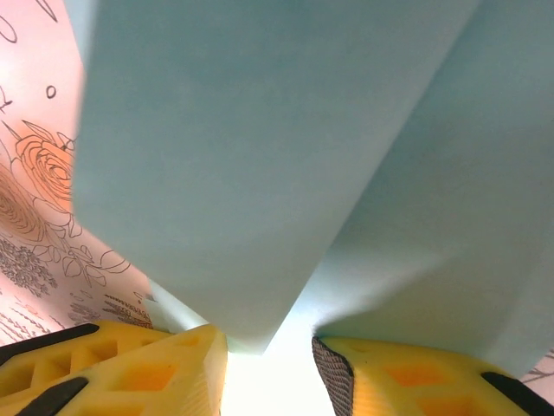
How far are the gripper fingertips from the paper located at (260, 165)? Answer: 5.4 cm
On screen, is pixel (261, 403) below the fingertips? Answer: yes
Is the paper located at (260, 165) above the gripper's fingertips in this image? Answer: yes
